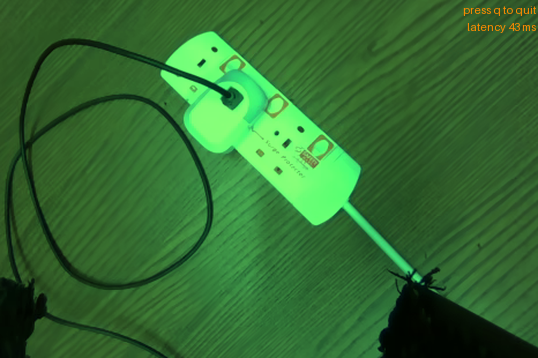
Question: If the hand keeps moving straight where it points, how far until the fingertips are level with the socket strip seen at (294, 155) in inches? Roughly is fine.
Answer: 9

